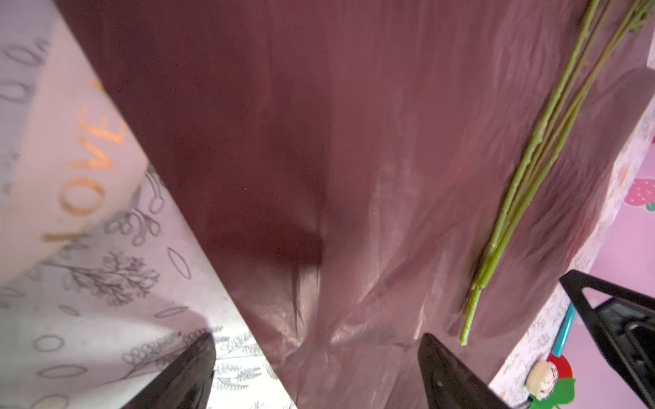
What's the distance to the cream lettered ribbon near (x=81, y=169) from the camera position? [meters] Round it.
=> The depth is 0.06 meters.
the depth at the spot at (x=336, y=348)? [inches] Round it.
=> About 6 inches.
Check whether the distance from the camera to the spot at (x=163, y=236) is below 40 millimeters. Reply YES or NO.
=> NO
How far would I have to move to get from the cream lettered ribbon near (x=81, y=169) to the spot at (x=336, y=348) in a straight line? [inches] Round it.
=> Best guess: 6 inches.
